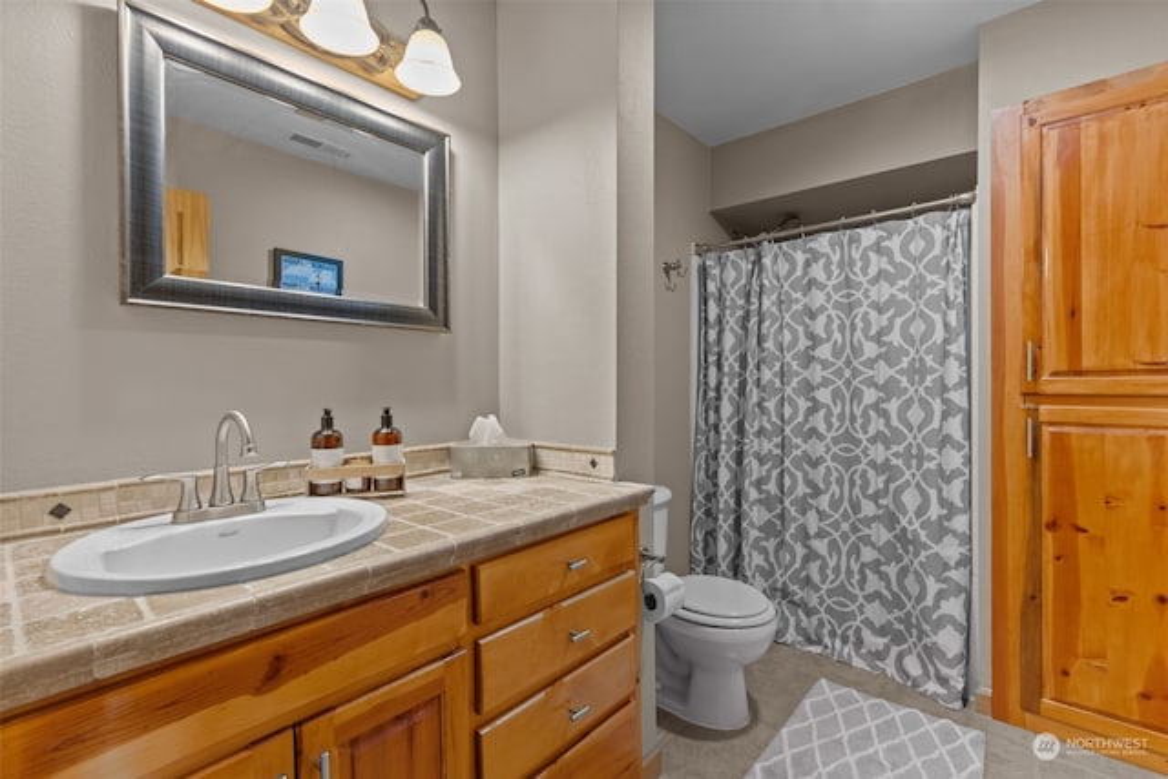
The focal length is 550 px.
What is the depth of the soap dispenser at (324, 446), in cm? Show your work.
Opposite edges: (329, 408), (325, 495)
True span ~ 21.3 cm
Span in the image = sqrt((329 - 325)**2 + (495 - 408)**2) = 87 px
Depth = focal length * true span / span in the image = 550 * 21.3 / 87 = 134.7 cm
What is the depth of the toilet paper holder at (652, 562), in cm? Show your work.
Opposite edges: (645, 546), (645, 581)
True span ~ 10.7 cm
Span in the image = 581 - 546 = 35 px
Depth = focal length * true span / span in the image = 550 * 10.7 / 35 = 168.1 cm
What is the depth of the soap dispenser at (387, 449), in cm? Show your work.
Opposite edges: (387, 407), (387, 492)
True span ~ 21.8 cm
Span in the image = 492 - 407 = 85 px
Depth = focal length * true span / span in the image = 550 * 21.8 / 85 = 141.1 cm
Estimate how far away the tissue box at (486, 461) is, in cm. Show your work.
Opposite edges: (449, 461), (533, 457)
True span ~ 25.3 cm
Span in the image = sqrt((533 - 449)**2 + (461 - 457)**2) = 84 px
Depth = focal length * true span / span in the image = 550 * 25.3 / 84 = 165.7 cm
